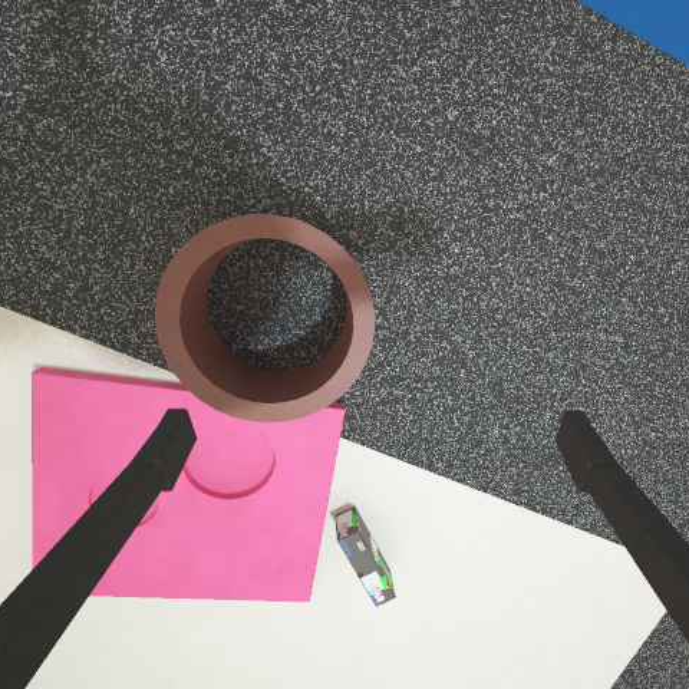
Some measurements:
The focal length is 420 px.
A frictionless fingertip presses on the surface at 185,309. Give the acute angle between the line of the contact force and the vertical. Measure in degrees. 89
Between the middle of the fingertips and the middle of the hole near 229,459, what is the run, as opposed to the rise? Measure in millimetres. 103
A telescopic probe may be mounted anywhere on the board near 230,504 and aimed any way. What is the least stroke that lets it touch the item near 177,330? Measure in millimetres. 5
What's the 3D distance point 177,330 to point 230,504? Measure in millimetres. 122
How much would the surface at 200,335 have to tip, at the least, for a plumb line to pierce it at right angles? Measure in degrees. 90
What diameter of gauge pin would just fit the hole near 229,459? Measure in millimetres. 53
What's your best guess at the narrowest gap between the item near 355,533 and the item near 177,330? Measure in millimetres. 90
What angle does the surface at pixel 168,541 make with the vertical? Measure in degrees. 90
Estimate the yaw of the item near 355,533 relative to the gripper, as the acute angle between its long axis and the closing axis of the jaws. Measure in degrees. 66
